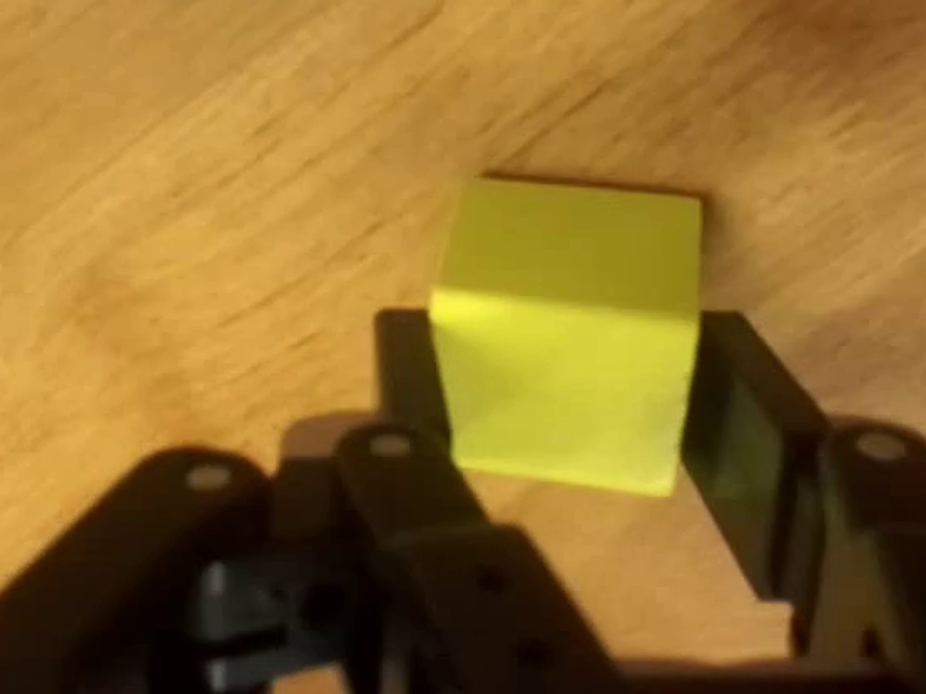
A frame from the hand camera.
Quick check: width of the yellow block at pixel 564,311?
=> Side to side, the width of the yellow block at pixel 564,311 is about 0.034 metres.
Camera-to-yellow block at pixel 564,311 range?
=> The estimated depth of the yellow block at pixel 564,311 from the camera is 0.158 metres.
